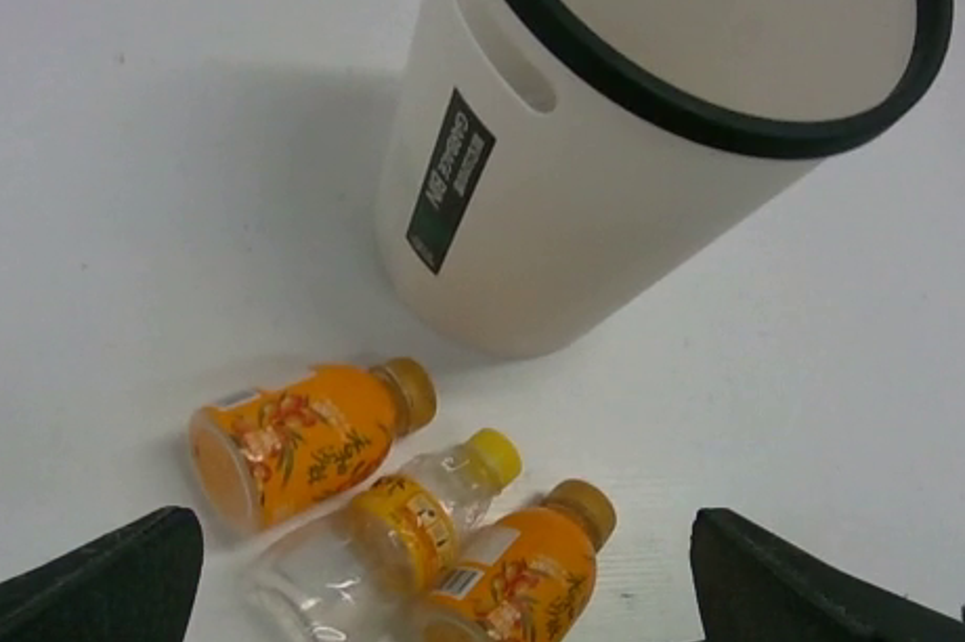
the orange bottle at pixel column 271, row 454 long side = 12 centimetres.
